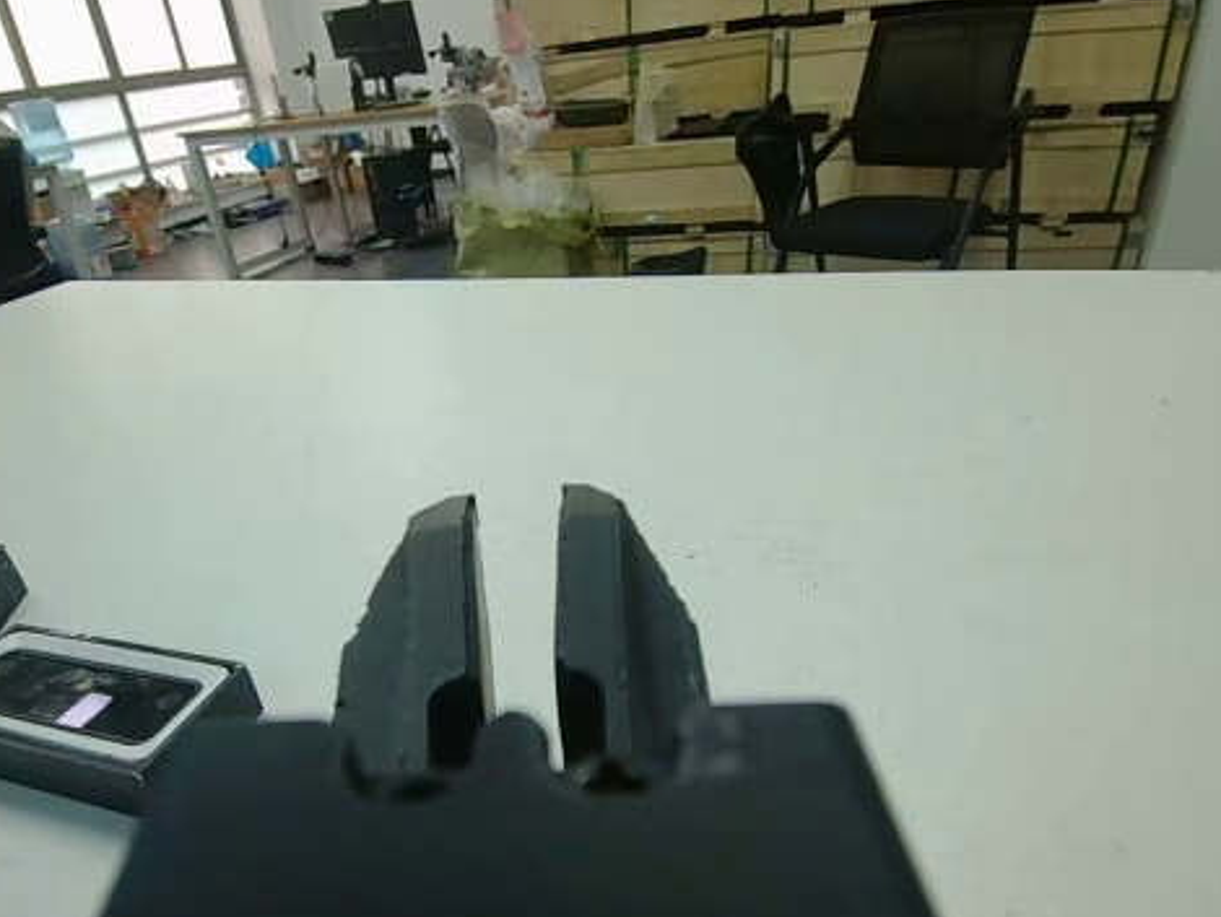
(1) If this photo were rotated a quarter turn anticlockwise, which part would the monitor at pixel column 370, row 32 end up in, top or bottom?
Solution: bottom
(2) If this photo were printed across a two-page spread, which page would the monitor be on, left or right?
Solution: left
